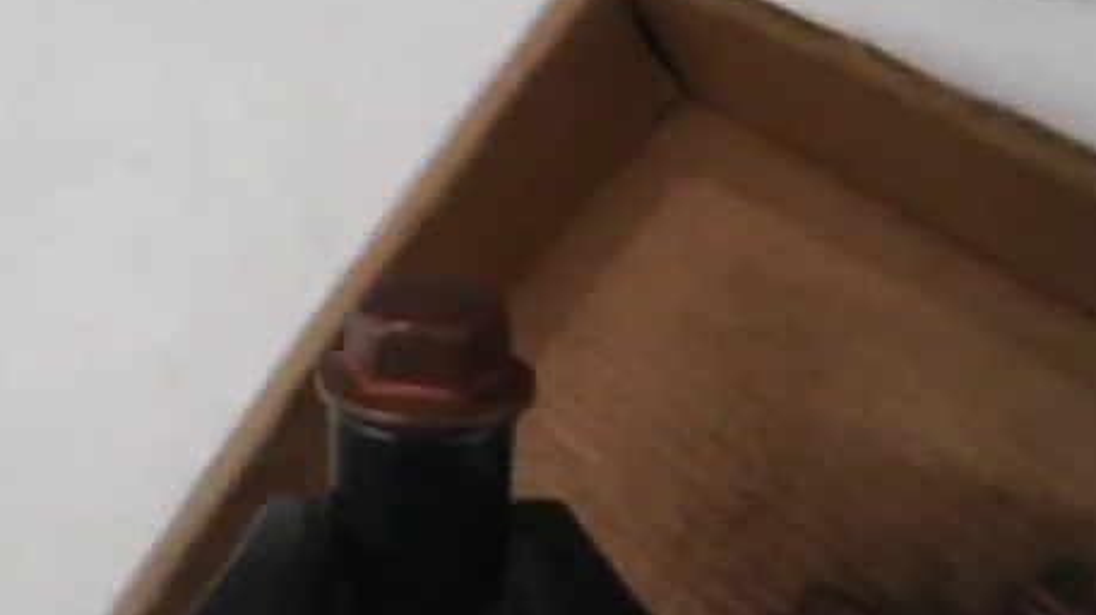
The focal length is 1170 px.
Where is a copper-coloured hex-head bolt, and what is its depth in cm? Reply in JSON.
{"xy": [424, 359], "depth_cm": 10.1}
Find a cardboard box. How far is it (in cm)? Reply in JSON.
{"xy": [856, 330], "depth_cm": 18.8}
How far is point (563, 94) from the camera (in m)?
0.19
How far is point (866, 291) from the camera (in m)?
0.19
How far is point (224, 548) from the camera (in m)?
0.18
